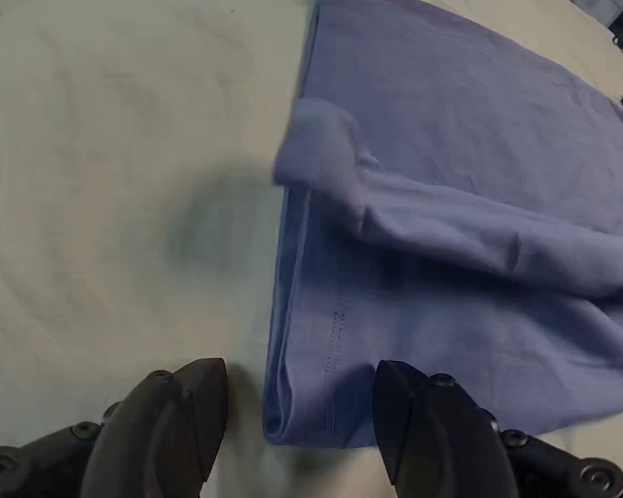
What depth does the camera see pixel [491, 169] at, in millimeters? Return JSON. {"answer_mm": 163}
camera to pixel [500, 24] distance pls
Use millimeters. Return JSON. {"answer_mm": 197}
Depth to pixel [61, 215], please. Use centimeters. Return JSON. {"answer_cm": 10.5}
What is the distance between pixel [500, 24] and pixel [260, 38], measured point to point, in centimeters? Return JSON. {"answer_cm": 24.6}
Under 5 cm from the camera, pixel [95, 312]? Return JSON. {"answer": false}
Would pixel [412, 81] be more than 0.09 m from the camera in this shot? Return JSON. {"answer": true}
